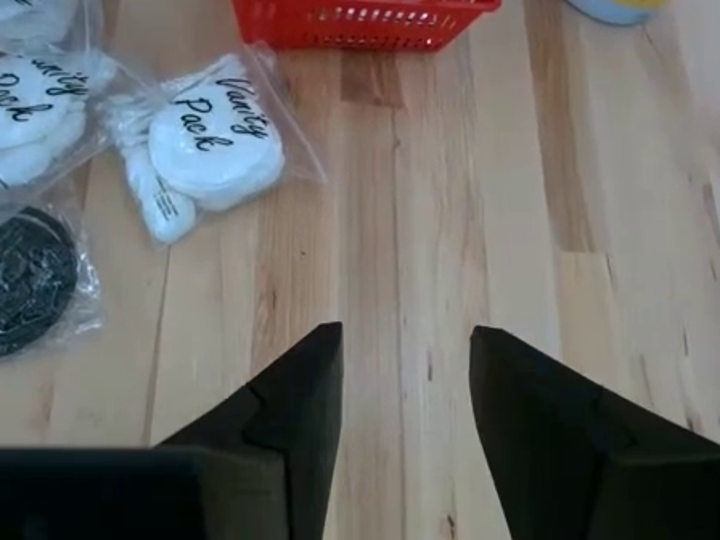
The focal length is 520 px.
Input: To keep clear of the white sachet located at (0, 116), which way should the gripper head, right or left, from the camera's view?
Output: Right.
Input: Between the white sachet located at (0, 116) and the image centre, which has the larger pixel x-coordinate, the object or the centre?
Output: The centre.
